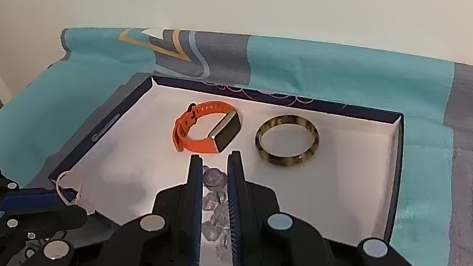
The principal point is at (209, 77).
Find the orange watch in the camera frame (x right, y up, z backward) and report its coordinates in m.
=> (0.011, -0.044, -0.294)
